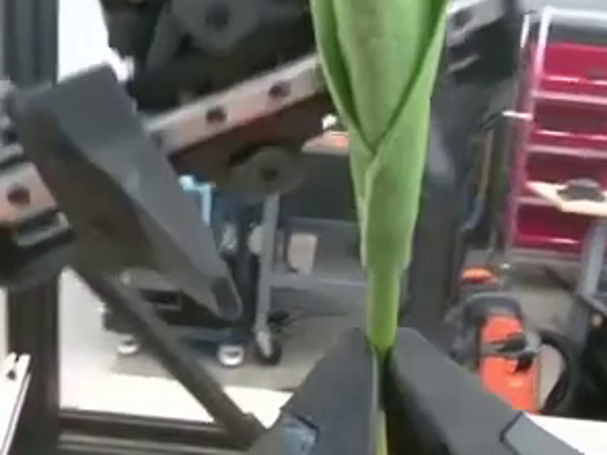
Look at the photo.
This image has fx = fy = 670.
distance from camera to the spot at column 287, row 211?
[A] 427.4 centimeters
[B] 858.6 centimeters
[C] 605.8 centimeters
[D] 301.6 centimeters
[D] 301.6 centimeters
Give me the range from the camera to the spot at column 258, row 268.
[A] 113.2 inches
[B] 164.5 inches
[A] 113.2 inches
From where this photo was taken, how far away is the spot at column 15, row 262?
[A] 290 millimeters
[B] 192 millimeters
[B] 192 millimeters
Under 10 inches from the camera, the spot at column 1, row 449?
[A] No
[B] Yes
[A] No
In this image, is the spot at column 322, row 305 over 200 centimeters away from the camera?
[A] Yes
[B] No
[A] Yes
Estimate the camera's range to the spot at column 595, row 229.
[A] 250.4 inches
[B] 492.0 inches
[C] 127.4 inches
[C] 127.4 inches
